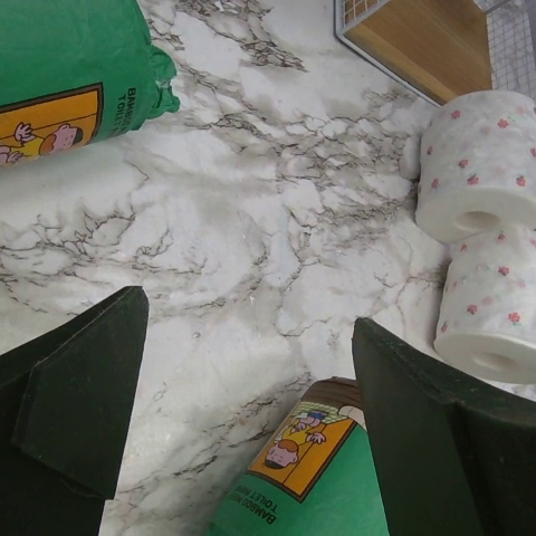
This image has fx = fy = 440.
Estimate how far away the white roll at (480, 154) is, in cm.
42.4
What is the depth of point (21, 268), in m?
0.227
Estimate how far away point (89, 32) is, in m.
0.169
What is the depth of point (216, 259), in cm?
30.0
